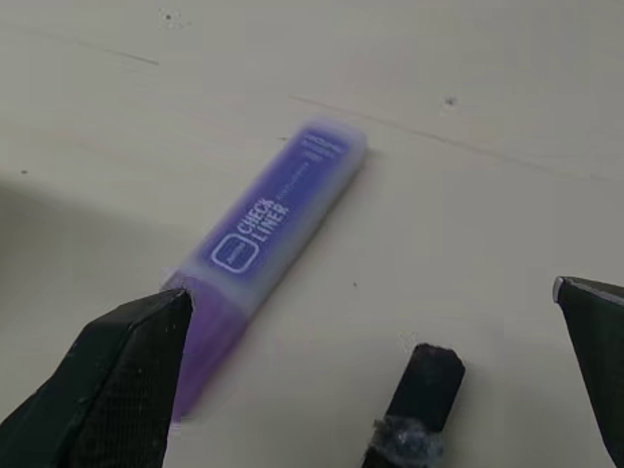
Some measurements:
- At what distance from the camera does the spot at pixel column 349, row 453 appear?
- 140 millimetres
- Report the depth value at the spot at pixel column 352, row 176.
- 195 millimetres
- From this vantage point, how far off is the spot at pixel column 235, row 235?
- 167 millimetres
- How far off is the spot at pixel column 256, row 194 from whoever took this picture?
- 176 millimetres
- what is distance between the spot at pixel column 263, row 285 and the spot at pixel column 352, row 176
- 57 millimetres
